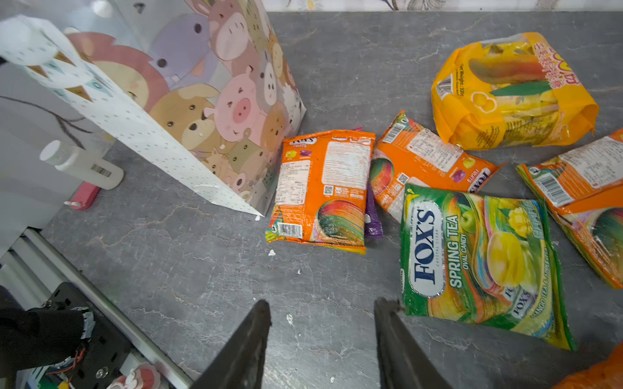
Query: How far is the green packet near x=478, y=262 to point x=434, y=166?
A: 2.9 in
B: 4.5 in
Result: B
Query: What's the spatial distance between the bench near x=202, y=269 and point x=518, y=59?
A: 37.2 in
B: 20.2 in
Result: B
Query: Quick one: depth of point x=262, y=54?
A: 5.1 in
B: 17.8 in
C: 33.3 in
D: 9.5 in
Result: D
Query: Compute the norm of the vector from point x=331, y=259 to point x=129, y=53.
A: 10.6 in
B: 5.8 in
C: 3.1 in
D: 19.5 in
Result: A
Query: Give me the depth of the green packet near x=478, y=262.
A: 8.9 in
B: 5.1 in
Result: A
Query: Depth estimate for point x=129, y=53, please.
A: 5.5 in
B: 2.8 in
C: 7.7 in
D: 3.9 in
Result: A
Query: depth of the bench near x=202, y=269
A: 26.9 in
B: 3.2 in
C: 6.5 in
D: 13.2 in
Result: D
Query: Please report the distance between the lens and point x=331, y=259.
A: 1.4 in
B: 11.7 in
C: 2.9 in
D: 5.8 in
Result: B
